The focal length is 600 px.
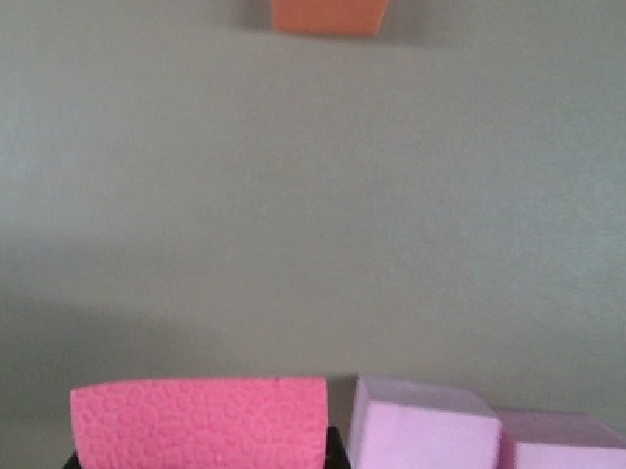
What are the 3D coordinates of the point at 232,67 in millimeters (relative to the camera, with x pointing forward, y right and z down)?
(356, -49, -100)

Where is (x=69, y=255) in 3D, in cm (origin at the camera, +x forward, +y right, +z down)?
(35.4, -14.9, 1.3)

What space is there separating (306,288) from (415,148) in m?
0.103

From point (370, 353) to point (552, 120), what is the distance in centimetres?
16.9

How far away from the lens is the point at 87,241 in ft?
1.162

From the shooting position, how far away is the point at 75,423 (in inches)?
5.17

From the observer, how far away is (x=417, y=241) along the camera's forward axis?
355mm

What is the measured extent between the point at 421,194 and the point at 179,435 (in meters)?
0.254

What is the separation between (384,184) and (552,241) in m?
0.100

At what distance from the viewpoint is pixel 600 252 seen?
0.356 metres

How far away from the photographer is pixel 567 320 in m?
0.356

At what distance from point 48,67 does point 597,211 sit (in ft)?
1.098

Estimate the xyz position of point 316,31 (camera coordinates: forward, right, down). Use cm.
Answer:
(35.5, 0.1, -11.9)

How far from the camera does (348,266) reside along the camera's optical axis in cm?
35.5

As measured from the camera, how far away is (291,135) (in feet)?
1.167

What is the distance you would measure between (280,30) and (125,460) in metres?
0.286

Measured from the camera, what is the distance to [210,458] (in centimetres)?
12.7

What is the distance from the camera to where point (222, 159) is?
13.99 inches
